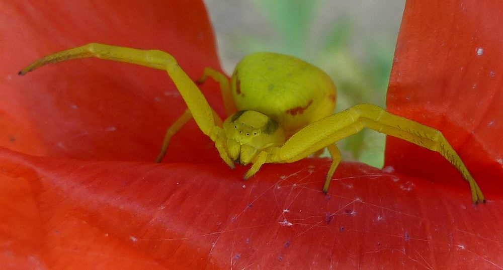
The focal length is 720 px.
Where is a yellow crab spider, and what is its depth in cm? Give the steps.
Position in the image: (272, 110)
Edge pixels: (36, 61), (480, 191)
Size in the image = √((480 - 36)² + (191 - 61)²) = 463 px
True size ≈ 2.4 cm
Distance from the camera = focal length · true size / size in the image = 720 · 2.4 / 463 = 3.7 cm
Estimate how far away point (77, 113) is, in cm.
3.5
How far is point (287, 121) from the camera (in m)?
0.040
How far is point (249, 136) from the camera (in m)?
0.037
